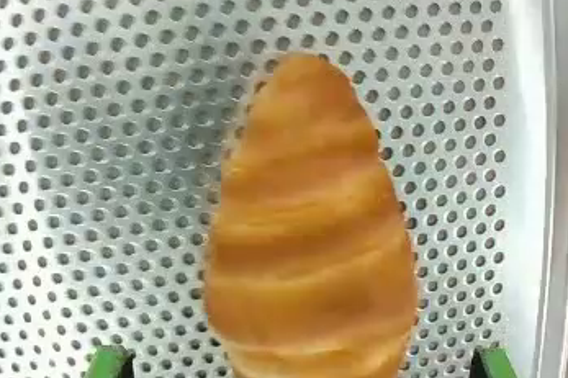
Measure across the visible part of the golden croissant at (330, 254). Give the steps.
Actual size ≈ 6.4 cm
Opposite edges: (207, 254), (414, 254)
Size in pixels = 414 - 207 = 207 px
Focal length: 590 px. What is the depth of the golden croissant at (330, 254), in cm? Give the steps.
Distance from the camera = focal length · actual size / size in pixels = 590 · 6.4 / 207 = 18.2 cm
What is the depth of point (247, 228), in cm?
17.3
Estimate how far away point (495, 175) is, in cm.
21.7
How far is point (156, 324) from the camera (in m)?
0.212
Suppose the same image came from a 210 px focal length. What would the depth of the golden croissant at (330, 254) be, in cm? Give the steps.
Distance from the camera = focal length · actual size / size in pixels = 210 · 6.4 / 207 = 6.5 cm
